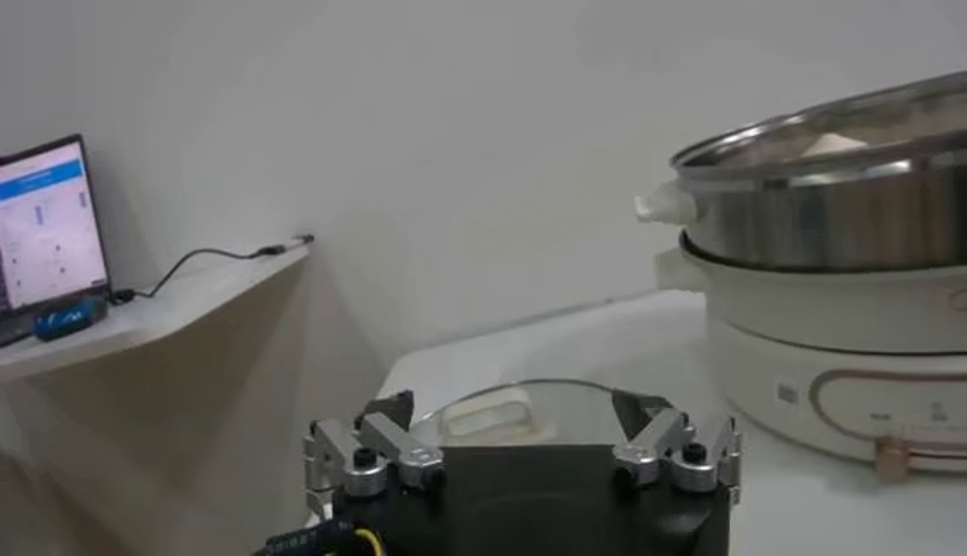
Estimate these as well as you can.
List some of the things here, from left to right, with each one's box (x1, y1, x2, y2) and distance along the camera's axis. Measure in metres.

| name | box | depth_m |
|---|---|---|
| blue electronic device | [33, 296, 107, 341] | 0.508 |
| black cable | [109, 234, 314, 305] | 0.649 |
| glass pot lid | [411, 379, 671, 446] | 0.516 |
| white electric cooker | [636, 73, 967, 480] | 0.294 |
| stainless steel steamer pot | [638, 73, 967, 272] | 0.266 |

